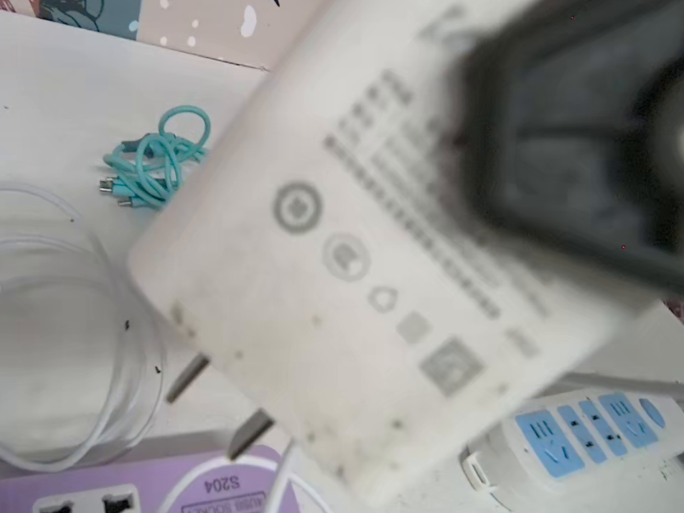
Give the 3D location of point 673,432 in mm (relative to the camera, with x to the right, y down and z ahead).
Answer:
(218, 114, 371)

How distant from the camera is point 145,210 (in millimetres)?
289

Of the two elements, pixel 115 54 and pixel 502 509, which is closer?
pixel 502 509

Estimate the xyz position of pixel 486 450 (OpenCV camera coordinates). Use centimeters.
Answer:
(7.8, 10.3, 28.5)

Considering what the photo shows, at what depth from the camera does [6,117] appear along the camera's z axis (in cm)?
27.8

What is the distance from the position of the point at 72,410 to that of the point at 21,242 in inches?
3.69

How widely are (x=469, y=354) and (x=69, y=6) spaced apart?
1.614 feet

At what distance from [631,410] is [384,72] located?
1.240 feet

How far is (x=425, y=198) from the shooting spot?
5.4 cm

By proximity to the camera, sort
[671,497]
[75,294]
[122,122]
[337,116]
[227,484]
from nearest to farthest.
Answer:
[337,116] → [227,484] → [75,294] → [122,122] → [671,497]

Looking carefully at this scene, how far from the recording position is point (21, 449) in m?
0.16

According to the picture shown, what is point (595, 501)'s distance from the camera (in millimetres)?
327

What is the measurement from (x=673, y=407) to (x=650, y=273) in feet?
1.36

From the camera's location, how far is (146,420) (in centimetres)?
20.0

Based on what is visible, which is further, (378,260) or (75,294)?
(75,294)

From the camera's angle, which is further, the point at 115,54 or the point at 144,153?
the point at 115,54

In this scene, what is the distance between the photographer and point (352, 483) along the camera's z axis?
62 millimetres

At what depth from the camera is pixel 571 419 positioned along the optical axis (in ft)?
1.05

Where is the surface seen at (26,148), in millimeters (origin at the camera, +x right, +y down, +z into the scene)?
(-193, -63, 270)

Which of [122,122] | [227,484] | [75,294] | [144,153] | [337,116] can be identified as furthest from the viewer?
[122,122]

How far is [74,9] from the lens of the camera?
418mm

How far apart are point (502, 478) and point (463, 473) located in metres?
0.02

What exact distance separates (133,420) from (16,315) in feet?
0.24
